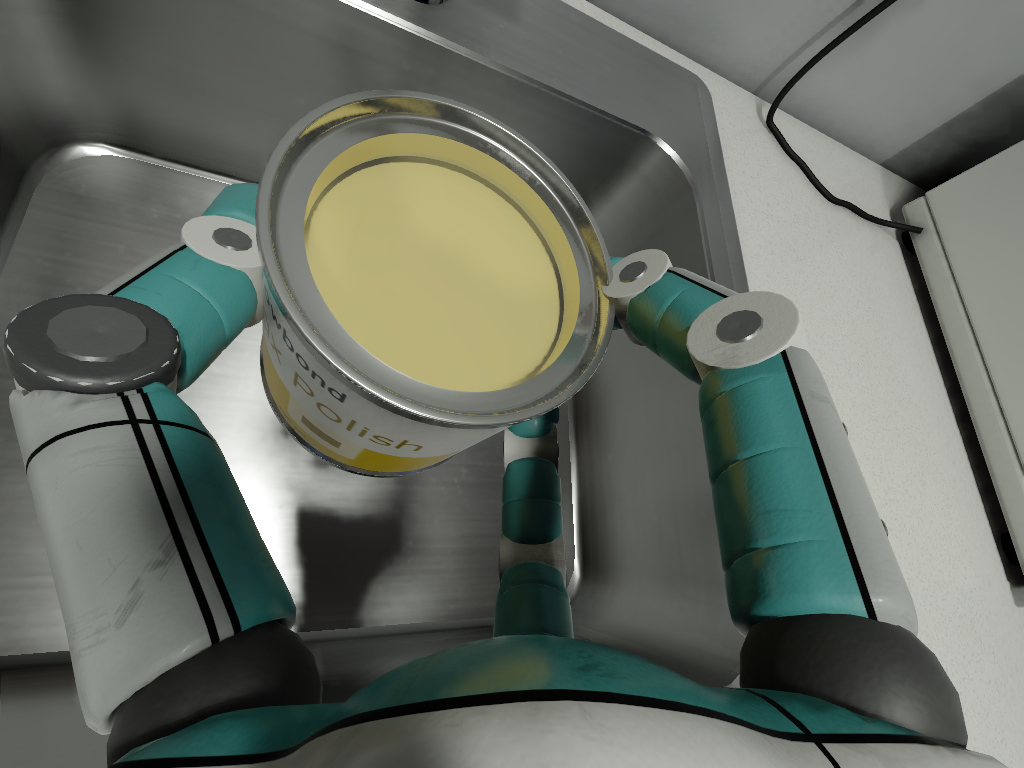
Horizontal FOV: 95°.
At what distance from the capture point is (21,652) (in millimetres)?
255

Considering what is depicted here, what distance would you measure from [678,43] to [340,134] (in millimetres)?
448

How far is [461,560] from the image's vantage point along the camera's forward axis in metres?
0.372

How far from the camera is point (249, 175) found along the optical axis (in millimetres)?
381

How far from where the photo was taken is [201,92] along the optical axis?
12.42 inches

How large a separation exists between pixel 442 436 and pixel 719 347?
5.3cm

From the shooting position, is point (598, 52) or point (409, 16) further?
point (598, 52)

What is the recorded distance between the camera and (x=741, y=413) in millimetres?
66

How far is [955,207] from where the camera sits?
0.460 meters

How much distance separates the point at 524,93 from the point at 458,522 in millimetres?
324

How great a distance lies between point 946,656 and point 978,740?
0.053 m

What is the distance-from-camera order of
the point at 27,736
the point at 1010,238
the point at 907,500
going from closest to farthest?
the point at 27,736 < the point at 907,500 < the point at 1010,238

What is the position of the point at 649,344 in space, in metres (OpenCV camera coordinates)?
(0.029, -0.008, 0.098)

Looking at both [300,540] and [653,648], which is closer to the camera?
[653,648]

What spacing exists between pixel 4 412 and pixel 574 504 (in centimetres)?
40.4

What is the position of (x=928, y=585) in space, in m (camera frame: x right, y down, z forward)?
(0.310, 0.150, 0.347)

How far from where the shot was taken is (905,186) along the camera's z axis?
56.4cm

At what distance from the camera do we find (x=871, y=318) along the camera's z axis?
1.411 feet

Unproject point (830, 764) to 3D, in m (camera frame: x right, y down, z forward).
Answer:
(0.023, 0.028, 0.034)

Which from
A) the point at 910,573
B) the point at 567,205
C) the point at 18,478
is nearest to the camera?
the point at 567,205

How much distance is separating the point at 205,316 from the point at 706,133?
1.422ft

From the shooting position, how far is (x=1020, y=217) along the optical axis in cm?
41.6

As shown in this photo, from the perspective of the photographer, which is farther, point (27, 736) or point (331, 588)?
point (331, 588)
